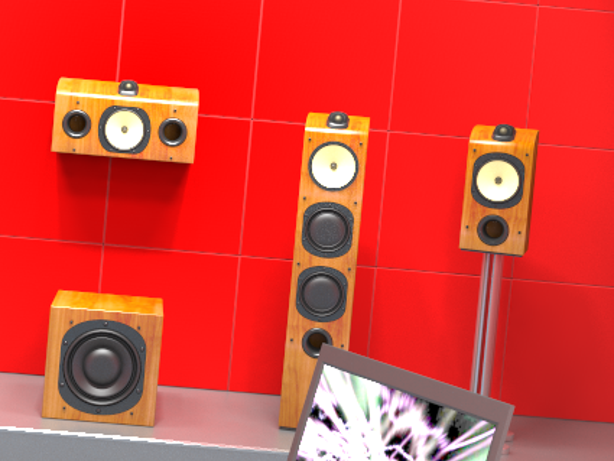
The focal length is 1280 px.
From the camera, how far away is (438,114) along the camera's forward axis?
473 cm

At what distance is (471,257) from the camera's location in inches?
189

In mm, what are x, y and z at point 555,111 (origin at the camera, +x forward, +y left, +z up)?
(4780, -898, 435)

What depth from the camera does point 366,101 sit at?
469 centimetres

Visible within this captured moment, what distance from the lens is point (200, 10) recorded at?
15.0 ft

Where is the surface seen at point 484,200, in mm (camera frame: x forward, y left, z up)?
(4227, -568, 101)

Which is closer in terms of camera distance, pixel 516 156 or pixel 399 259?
pixel 516 156

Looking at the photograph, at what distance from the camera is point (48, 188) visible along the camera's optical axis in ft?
15.0

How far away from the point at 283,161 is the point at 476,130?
75 cm

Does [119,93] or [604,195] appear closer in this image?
[119,93]

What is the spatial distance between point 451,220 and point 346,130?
0.78 metres

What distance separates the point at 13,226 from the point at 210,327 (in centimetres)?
81

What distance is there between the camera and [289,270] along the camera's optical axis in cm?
472

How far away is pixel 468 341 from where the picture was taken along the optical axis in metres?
4.82

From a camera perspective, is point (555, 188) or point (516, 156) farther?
point (555, 188)

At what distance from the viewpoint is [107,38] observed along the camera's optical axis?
4.56 metres

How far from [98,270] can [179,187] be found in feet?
1.39

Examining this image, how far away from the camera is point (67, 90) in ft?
14.2

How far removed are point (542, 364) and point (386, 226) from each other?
2.53ft

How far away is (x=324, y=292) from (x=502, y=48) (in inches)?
47.6

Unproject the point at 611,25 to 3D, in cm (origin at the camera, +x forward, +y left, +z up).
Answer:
(477, -110, 75)
